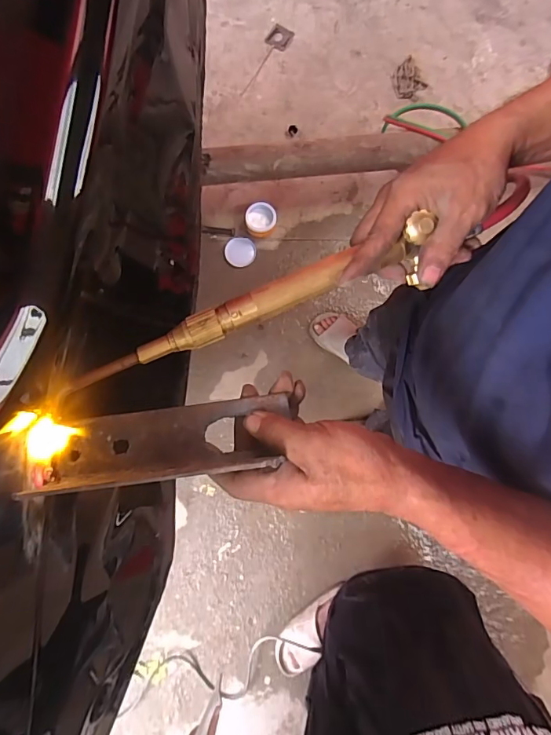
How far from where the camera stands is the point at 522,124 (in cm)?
30.7

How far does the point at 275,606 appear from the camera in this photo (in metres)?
1.419

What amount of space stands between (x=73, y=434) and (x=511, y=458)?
14.03 inches

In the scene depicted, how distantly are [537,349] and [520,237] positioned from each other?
0.300 feet

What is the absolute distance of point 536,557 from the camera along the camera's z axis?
12.61 inches

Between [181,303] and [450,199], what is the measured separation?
0.336 metres

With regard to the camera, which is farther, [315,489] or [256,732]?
[256,732]

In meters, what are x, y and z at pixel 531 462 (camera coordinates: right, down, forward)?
(0.202, 0.070, 0.362)

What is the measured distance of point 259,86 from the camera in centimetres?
152.1

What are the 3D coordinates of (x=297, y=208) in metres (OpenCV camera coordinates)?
(0.075, -0.571, 1.474)

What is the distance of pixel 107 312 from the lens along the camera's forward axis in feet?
1.439

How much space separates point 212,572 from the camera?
1.416 metres

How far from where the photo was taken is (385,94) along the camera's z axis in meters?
1.529

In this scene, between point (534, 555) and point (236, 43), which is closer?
point (534, 555)

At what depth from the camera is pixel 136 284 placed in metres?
0.511

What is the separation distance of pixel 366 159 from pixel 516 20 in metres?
1.020

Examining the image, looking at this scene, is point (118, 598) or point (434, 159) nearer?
point (434, 159)

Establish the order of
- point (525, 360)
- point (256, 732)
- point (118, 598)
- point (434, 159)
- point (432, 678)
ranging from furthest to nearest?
point (256, 732), point (432, 678), point (118, 598), point (525, 360), point (434, 159)

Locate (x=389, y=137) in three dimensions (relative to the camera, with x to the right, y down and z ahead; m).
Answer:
(0.356, -0.722, 1.268)

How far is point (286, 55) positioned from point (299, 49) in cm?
6.3

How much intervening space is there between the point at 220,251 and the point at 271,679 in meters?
1.289

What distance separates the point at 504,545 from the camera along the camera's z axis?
0.321 meters

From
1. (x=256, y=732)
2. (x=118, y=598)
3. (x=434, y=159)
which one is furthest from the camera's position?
(x=256, y=732)
